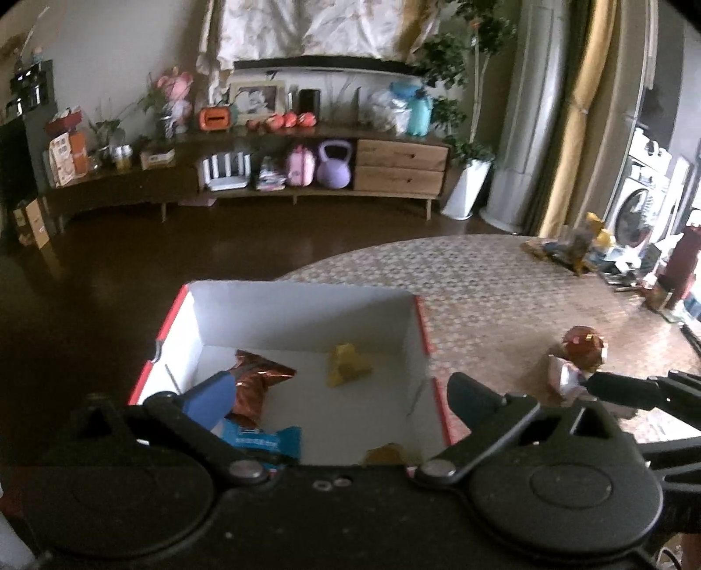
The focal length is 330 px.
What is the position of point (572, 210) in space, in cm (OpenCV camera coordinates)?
(135.0, -52.2, 152.9)

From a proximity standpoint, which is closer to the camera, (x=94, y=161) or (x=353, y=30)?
(x=353, y=30)

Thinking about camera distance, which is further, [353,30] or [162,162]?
[162,162]

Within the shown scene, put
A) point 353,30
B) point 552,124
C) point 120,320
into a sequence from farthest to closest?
1. point 552,124
2. point 353,30
3. point 120,320

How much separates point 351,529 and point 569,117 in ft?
6.51

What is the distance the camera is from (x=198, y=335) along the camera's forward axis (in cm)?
40.1

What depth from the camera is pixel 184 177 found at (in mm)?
1499

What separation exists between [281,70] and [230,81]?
299 mm

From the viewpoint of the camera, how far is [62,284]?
1191 mm

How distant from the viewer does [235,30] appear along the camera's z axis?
1185 mm

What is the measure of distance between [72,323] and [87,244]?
0.68m

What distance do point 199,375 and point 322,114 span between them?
173.8 centimetres

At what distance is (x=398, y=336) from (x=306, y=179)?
4.614 feet

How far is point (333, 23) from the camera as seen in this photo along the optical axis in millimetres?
1199

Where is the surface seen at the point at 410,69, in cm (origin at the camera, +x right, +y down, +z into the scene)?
(36.6, -125.8, 144.7)

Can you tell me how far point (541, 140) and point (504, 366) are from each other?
1662 millimetres

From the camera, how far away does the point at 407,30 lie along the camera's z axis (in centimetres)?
128.3

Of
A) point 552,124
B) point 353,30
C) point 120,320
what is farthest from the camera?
point 552,124

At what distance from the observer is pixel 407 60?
1387mm

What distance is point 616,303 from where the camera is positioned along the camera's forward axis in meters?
0.56

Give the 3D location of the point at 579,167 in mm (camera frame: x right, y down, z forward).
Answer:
(1350, -752, 1394)

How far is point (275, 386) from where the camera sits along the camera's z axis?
14.82 inches

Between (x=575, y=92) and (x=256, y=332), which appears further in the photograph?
(x=575, y=92)
